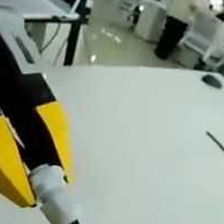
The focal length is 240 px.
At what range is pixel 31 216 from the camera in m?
0.273

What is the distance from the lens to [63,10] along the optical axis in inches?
23.64

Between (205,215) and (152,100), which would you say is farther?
(152,100)

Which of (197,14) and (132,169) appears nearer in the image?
(132,169)

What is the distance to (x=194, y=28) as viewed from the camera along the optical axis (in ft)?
9.516

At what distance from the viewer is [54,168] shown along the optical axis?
11.3 cm

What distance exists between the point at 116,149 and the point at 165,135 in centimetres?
14.2

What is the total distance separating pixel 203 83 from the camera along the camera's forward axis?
3.071 feet

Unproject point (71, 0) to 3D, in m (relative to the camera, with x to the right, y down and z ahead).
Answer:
(-0.099, -0.300, 0.581)

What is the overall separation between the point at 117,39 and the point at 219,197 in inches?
146.50

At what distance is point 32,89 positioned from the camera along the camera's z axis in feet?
0.426

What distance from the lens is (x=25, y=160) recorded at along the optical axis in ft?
0.384

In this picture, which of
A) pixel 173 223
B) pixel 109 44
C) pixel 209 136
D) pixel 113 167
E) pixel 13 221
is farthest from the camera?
pixel 109 44

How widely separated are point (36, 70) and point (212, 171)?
0.451m

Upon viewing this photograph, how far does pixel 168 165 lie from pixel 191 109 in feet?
0.959

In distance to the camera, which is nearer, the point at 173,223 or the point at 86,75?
the point at 173,223

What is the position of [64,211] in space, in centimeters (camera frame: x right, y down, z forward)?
(-2.1, 4.6, 10.2)

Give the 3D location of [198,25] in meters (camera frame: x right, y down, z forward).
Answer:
(1.156, -1.138, 2.839)

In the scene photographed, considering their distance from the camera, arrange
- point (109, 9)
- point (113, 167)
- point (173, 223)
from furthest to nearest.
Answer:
1. point (109, 9)
2. point (113, 167)
3. point (173, 223)

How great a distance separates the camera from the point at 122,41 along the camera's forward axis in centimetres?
383.5

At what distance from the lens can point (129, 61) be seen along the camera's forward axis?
309.6cm

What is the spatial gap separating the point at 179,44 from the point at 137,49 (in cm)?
84.5

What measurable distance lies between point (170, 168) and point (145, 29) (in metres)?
3.970
